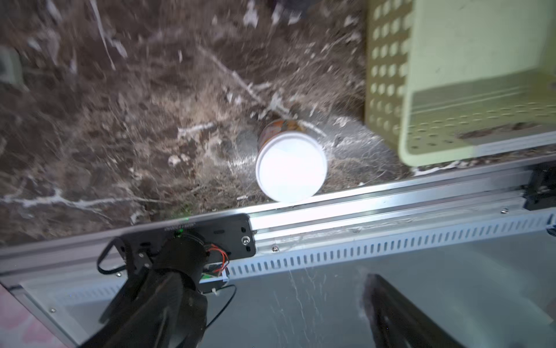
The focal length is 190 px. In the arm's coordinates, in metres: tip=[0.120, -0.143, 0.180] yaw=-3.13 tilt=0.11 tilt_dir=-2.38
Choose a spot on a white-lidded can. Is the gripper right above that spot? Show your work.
White-lidded can: at (292, 164)
Going straight down, the gripper lands at: (265, 188)
Offset right in the image: about 0.024 m
Offset up in the image: about 0.022 m
Image right, in the arm's axes = (cos(yaw), sin(yaw)) = (cos(-3.13), sin(-3.13)) = (-1.000, -0.012)
Image up, in the arm's axes = (-sin(yaw), cos(yaw)) = (0.012, -1.000)
Move = offset right * image right + offset up * image up = 0.024 * (-1.000, -0.012) + 0.022 * (0.012, -1.000) = (-0.024, -0.022) m
Target = tip + move = (0.120, -0.143) + (-0.024, -0.022) = (0.096, -0.165) m
Distance to move = sqrt((-0.024)^2 + (-0.022)^2) = 0.033 m
Lined up (within 0.02 m)? 0.033 >= 0.02, so no
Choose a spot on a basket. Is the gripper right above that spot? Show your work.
Basket: at (462, 58)
Going straight down, the gripper lands at: (265, 188)
Offset right in the image: about 0.223 m
Offset up in the image: about 0.109 m
Image right, in the arm's axes = (cos(yaw), sin(yaw)) = (cos(-3.13), sin(-3.13)) = (-1.000, -0.012)
Image up, in the arm's axes = (-sin(yaw), cos(yaw)) = (0.012, -1.000)
Move = offset right * image right + offset up * image up = 0.223 * (-1.000, -0.012) + 0.109 * (0.012, -1.000) = (-0.222, -0.112) m
Target = tip + move = (0.120, -0.143) + (-0.222, -0.112) = (-0.102, -0.255) m
Distance to move = sqrt((-0.222)^2 + (-0.112)^2) = 0.249 m
Lined up (within 0.02 m)? 0.249 >= 0.02, so no
